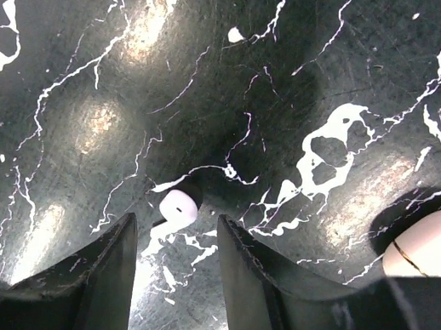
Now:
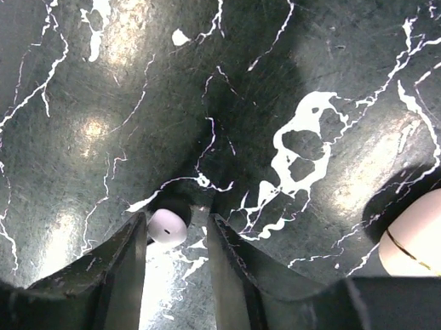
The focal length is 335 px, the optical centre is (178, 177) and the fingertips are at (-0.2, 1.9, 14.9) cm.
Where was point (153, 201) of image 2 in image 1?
[179, 185]
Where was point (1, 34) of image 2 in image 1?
[68, 5]
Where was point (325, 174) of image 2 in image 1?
[344, 182]
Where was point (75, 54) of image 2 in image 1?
[135, 34]
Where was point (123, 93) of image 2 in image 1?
[172, 77]
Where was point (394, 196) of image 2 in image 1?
[404, 212]
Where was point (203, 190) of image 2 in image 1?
[228, 180]
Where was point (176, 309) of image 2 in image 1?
[179, 294]
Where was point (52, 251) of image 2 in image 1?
[70, 220]
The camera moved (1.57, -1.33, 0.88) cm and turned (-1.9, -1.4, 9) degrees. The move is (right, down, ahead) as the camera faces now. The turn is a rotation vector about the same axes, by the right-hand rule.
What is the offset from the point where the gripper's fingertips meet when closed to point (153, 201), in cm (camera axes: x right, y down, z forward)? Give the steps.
Same point in image 1: (179, 185)
Lens distortion: small
Without the rotation = (179, 185) rotated by (1.9, 1.4, -9) degrees = (188, 173)
Disparity in x = 188 - 153 = 35 px
Pixels from centre = 188 - 178 = 10 px
Depth = (focal length × move right - pixels from centre × move ahead) / disparity = (335 × 1.57 - 10 × 0.88) / 35 = (525.95 - 8.8) / 35 = 517.15 / 35 = 14.8 cm
Right of the camera = (x - centre x) × depth / focal length = (153 - 178) × 14.8 / 335 = -1.1 cm
Down from the camera = (y - centre y) × depth / focal length = (201 - 177) × 14.8 / 335 = 1.1 cm
From the fingertips = (right, down, depth) - fingertips = (-1.1, 1.1, 14.8) - (-0.2, 1.9, 14.9) = (-0.9, -0.8, -0.1) cm
Between the fingers? maybe
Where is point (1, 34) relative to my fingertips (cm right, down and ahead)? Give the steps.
Same point in image 1: (68, 5)
Lens distortion: small
Without the rotation = (68, 5) rotated by (1.9, 1.4, -9) degrees = (49, 11)
Disparity in x = 49 - 1 = 48 px
Pixels from centre = 49 - 178 = -129 px
Depth = (focal length × move right - pixels from centre × move ahead) / disparity = (335 × 1.57 - (-129) × 0.88) / 48 = (525.95 - (-113.52)) / 48 = 639.47 / 48 = 13.3 cm
Right of the camera ≈ -7.2 cm
Down from the camera ≈ -5.8 cm
From the fingertips = (right, down, depth) - fingertips = (-7.2, -5.8, 13.3) - (-0.2, 1.9, 14.9) = (-7.0, -7.7, -1.6) cm
Between the fingers? no
